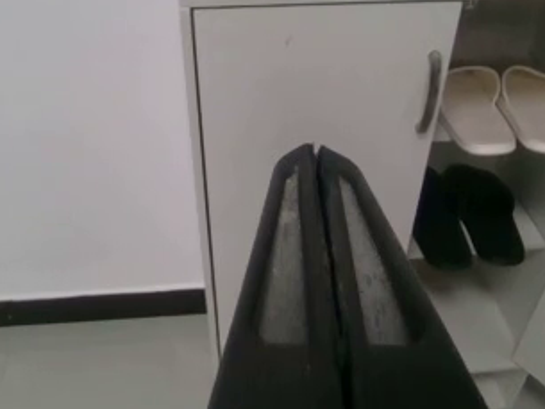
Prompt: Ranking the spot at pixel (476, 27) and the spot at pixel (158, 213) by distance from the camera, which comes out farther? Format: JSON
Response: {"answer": "spot at pixel (158, 213)"}

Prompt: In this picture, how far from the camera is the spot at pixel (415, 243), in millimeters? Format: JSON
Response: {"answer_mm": 832}

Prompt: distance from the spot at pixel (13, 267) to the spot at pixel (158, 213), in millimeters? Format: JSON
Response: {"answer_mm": 289}

